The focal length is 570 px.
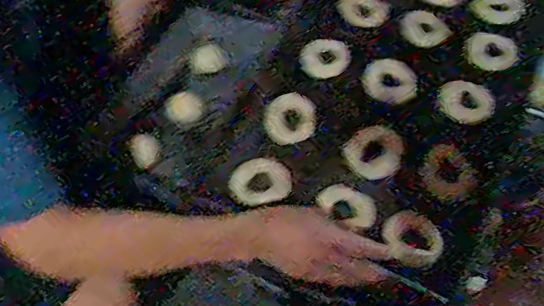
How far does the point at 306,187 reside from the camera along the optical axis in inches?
30.96

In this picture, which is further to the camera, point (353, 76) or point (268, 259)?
point (353, 76)

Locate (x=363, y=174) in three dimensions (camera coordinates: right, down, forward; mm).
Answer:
(129, 30, 799)

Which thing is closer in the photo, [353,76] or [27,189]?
[27,189]

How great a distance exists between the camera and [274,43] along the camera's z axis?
3.149 ft

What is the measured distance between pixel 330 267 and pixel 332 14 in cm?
45.0

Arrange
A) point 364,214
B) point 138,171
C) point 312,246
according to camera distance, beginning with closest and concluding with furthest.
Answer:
point 312,246
point 364,214
point 138,171

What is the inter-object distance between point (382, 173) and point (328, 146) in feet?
0.28

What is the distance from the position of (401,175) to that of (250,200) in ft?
0.72

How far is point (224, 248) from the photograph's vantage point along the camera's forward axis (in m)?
0.66

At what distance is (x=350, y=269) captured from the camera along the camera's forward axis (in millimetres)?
655

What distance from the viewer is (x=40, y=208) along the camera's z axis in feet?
2.16

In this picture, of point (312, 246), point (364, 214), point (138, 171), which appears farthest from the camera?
point (138, 171)

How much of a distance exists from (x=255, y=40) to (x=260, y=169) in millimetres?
275

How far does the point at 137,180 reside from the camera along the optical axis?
2.835 ft

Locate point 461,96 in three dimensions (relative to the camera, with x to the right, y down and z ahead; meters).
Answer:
(0.280, -0.084, 0.835)

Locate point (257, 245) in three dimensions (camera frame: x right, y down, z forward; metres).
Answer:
(-0.016, 0.107, 0.657)

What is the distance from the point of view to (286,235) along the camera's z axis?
0.65 meters

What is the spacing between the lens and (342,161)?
0.80 meters

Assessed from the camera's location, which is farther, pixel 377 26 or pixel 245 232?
pixel 377 26

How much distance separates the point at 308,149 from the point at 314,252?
0.647 feet

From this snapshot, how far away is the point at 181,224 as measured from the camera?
659 millimetres

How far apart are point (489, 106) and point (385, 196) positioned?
21.8 cm
